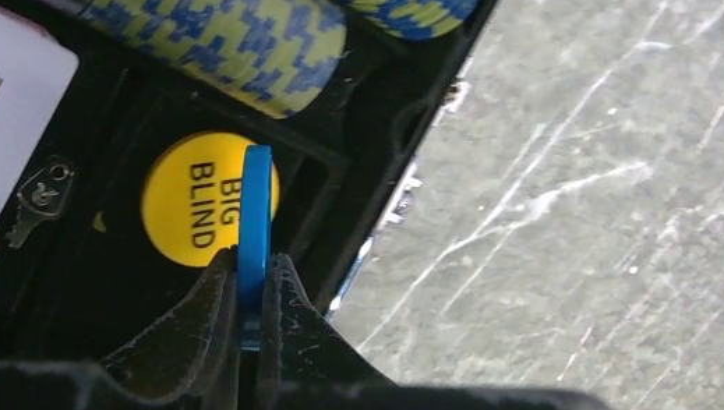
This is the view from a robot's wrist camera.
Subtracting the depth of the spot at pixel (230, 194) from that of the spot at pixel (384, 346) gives 10cm.
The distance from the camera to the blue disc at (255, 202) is 13cm.
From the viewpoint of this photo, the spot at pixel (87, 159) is 18cm away.
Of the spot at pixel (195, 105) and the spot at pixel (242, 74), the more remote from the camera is the spot at pixel (195, 105).
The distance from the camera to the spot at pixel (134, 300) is 21cm.
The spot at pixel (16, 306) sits 18cm from the camera.
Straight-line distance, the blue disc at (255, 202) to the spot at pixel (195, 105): 8cm.
